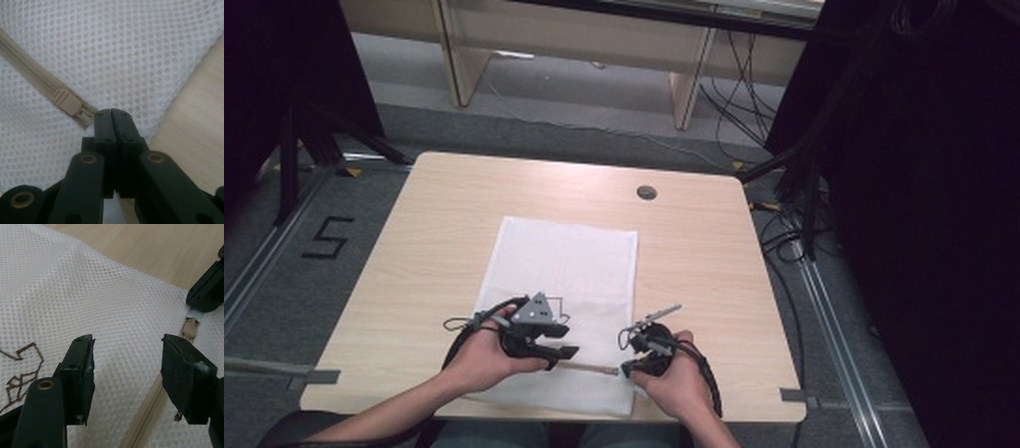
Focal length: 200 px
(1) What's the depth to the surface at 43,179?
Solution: 11.2 cm.
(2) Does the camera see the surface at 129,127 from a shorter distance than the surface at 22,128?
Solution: Yes.
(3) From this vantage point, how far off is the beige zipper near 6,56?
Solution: 12.6 cm.
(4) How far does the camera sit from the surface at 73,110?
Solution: 11.8 cm.
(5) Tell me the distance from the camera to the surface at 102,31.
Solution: 12.2 cm.
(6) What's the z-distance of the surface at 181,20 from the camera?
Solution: 12.0 cm.
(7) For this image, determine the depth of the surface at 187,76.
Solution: 11.5 cm.
